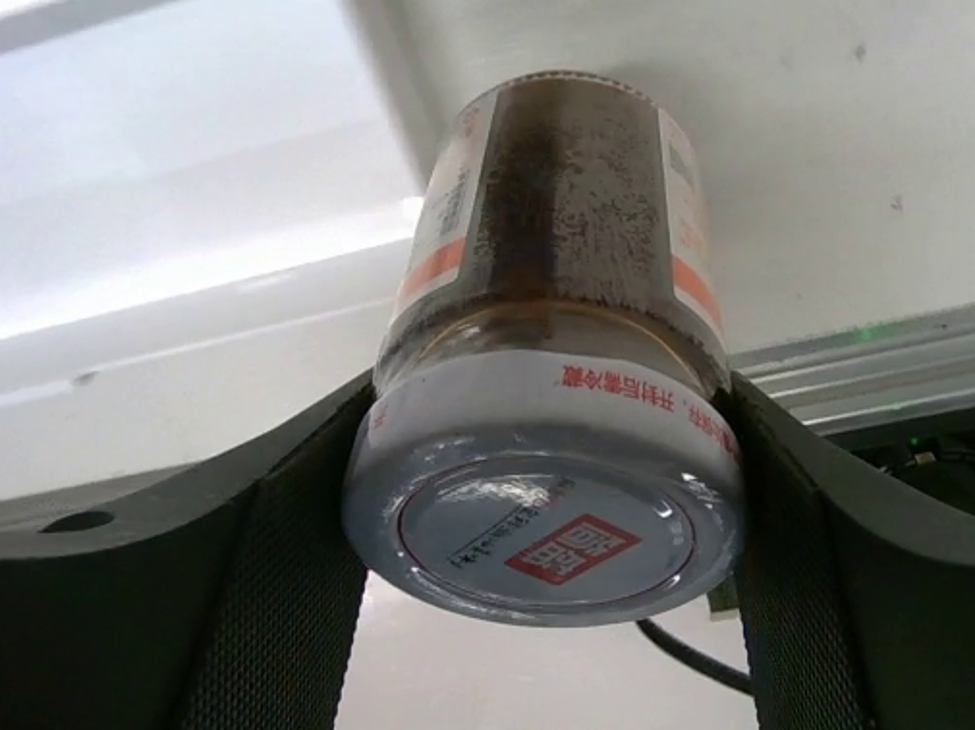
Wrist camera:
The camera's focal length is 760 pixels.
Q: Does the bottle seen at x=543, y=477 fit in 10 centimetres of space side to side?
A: yes
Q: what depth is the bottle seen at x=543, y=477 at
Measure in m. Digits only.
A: 0.101
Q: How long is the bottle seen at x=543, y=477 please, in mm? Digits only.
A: 109
